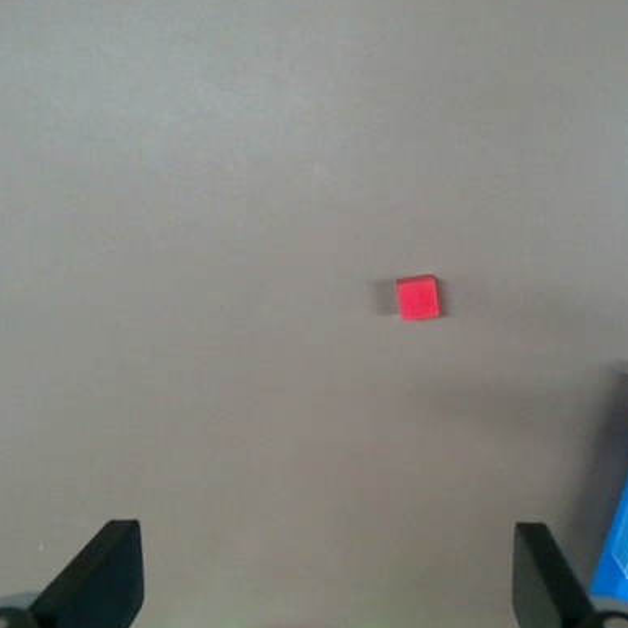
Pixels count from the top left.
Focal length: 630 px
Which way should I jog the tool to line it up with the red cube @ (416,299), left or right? right
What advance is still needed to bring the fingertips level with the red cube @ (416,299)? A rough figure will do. 44cm
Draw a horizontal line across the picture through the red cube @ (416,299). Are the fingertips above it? no
